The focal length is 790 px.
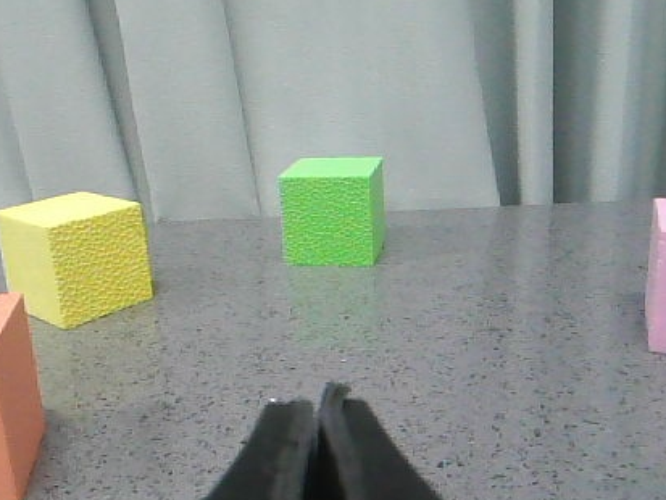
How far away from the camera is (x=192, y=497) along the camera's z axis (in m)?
0.282

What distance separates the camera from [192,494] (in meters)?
0.284

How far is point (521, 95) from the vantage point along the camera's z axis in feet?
2.072

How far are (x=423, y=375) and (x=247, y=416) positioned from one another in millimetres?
85

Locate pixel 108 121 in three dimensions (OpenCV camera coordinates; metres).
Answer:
(-0.179, -0.102, 0.631)

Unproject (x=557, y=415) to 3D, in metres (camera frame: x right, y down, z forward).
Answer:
(0.092, 0.068, 0.325)

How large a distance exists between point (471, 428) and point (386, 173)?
1.155 feet

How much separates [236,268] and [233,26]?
8.31 inches

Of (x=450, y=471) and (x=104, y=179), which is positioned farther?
(x=104, y=179)

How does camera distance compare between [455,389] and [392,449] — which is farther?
[455,389]

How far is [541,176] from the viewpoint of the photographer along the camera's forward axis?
648 mm

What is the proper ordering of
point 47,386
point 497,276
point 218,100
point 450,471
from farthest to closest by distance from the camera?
point 218,100
point 497,276
point 47,386
point 450,471

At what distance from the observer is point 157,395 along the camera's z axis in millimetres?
358

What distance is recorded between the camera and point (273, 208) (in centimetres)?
65.9

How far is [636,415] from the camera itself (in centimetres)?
32.2

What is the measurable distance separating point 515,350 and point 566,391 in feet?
0.147

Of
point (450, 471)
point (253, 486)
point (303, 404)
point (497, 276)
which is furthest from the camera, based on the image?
point (497, 276)

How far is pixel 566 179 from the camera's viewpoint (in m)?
0.674

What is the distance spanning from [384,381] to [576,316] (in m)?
0.122

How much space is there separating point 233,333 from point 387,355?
0.089 m

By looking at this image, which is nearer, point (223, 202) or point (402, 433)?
point (402, 433)

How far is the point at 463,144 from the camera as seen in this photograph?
2.079 ft

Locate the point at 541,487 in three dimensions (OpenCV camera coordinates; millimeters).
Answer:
(73, 83, 278)
